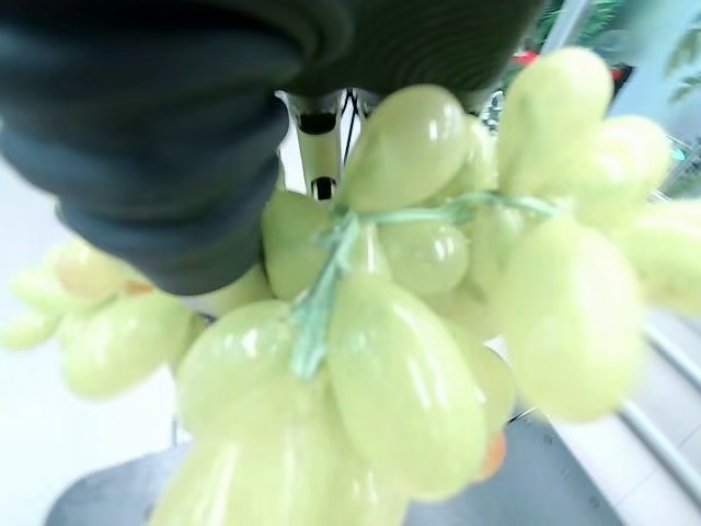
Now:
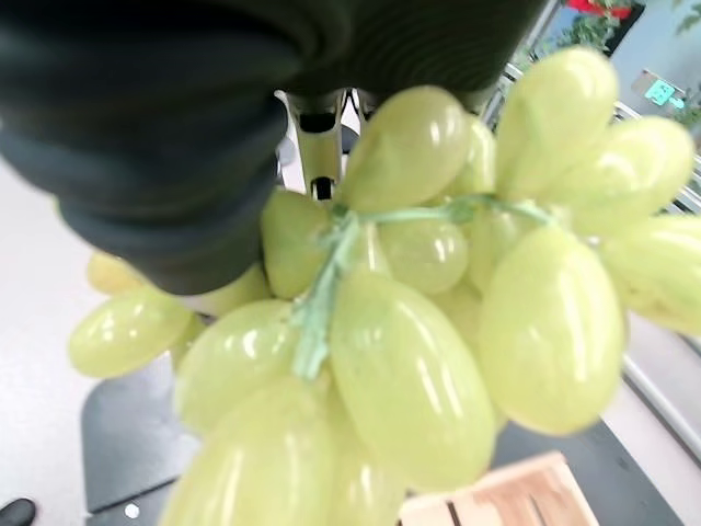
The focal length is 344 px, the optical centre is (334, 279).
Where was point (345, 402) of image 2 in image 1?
moved
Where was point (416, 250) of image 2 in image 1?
moved
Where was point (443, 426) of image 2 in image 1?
moved
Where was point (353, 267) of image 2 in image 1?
moved
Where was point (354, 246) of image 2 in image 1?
moved
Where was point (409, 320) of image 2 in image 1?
moved
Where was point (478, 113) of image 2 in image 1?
on the gripper
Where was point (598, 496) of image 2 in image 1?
out of view
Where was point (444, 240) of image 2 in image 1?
moved
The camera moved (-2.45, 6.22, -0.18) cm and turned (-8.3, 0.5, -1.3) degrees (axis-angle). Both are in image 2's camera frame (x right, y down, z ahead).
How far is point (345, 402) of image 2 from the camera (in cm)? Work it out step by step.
Match in image 1: it moved, so can't triangulate
Depth by eye: about 7.4 cm
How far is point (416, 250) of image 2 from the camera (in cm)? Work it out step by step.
Match in image 1: it moved, so can't triangulate
Depth by eye: about 8.4 cm
